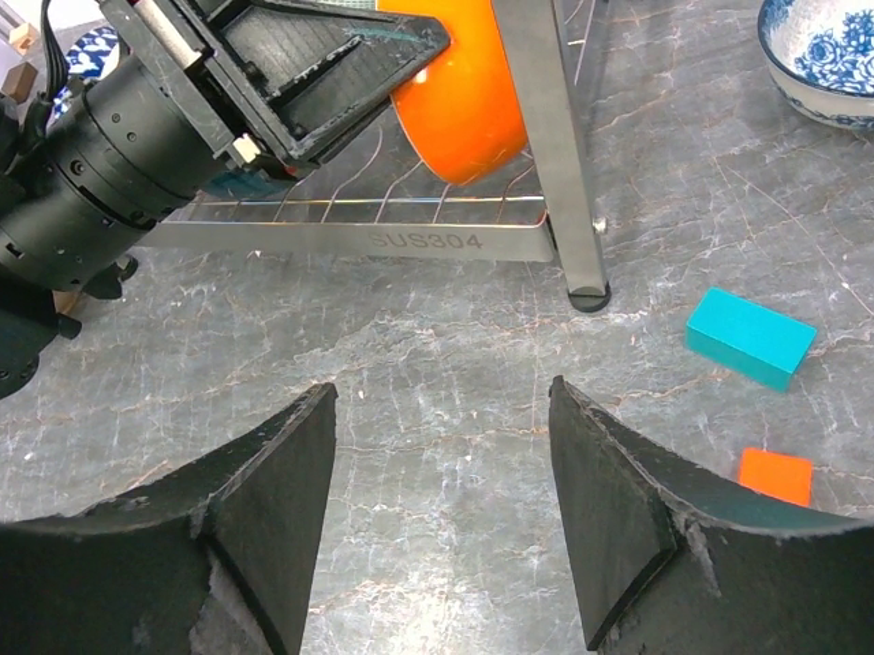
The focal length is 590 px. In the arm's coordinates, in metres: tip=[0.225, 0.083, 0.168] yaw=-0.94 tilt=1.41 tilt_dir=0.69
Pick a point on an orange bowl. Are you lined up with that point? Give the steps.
Orange bowl: at (456, 105)
Where the gripper would land if lowered vertically: (557, 520)
Error right in the image ≈ -0.009 m
Error up in the image ≈ 0.156 m
Image right, in the arm's axes = (cos(yaw), sin(yaw)) = (cos(-0.94), sin(-0.94)) = (0.590, -0.808)
Image up, in the arm's axes = (-sin(yaw), cos(yaw)) = (0.808, 0.590)
Move = error right × image right + error up × image up = -0.009 × (0.590, -0.808) + 0.156 × (0.808, 0.590) = (0.121, 0.099) m
New position = tip + move = (0.225, 0.083) + (0.121, 0.099) = (0.346, 0.182) m
Length of the move = √(0.121² + 0.099²) = 0.156 m
Lined up (within 0.02 m)? 0.156 ≥ 0.02, so no
